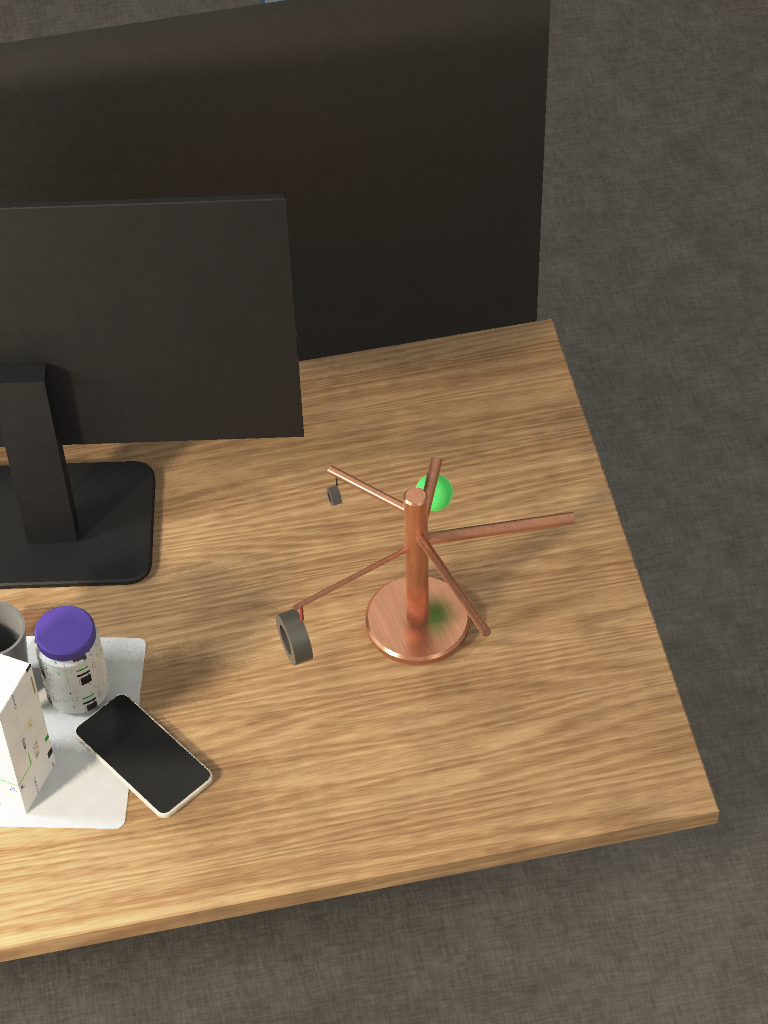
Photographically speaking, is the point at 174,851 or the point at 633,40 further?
the point at 633,40

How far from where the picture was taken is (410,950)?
320.9cm

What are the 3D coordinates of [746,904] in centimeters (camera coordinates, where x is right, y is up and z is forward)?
(50.3, -54.4, 324.1)

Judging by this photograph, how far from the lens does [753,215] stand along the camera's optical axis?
4.06 metres

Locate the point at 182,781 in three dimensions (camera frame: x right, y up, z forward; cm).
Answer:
(-20.6, -27.6, 239.4)

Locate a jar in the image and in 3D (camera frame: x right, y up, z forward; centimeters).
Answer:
(71, 659), at (-31.8, -15.0, 237.7)

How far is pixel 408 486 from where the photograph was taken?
263.6 centimetres

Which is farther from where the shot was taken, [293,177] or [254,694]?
[293,177]

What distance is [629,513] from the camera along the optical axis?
366.6 cm

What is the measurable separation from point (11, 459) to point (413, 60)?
0.62m

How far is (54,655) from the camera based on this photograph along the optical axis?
2.37 m

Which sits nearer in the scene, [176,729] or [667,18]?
[176,729]

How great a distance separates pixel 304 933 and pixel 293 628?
100.1 centimetres

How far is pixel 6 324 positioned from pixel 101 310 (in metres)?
0.10

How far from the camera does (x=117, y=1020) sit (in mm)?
3154

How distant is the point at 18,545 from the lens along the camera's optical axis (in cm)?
258.4

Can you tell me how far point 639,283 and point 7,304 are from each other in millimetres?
1846

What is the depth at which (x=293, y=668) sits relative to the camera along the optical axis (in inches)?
97.93
